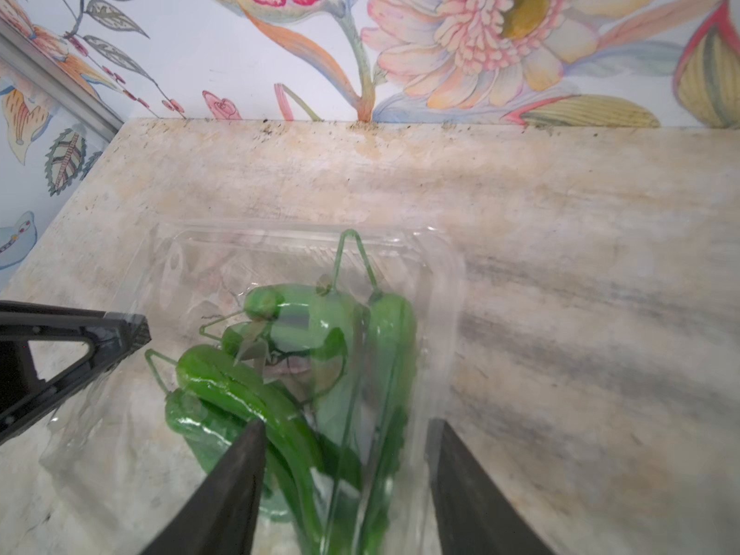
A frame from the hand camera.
camera to the spot at pixel <569, 209> distance pls
(Unit: inches) 6.6 inches
camera to the spot at pixel <250, 211> distance pls
(Unit: inches) 9.9 inches
camera to the spot at pixel <46, 108> distance pls
(Unit: inches) 14.6 inches
camera to the spot at pixel <169, 150> distance pls
(Unit: inches) 13.4 inches
camera to the spot at pixel <497, 272> distance pls
(Unit: inches) 6.6 inches
camera to the spot at pixel <610, 295> distance pls
(Unit: inches) 5.8 inches
